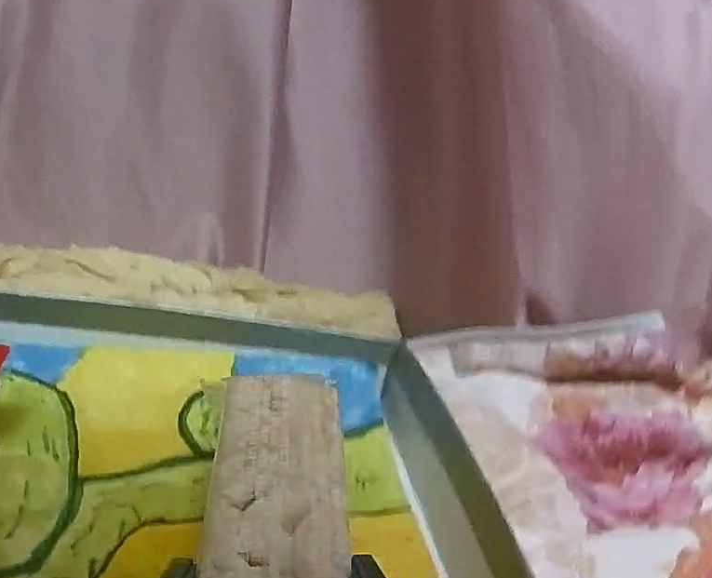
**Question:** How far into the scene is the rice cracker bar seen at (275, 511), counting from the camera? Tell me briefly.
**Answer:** Roughly 0.135 meters.

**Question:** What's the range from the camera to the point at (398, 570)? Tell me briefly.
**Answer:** The depth is 0.220 meters.

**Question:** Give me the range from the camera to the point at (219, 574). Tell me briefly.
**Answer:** Somewhere near 0.117 meters.

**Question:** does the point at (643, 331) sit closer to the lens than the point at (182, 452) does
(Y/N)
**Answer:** N

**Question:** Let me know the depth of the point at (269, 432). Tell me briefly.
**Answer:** Somewhere near 0.162 meters.

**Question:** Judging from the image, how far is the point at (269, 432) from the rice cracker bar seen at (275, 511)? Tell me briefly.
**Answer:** I'd say 0.029 meters.

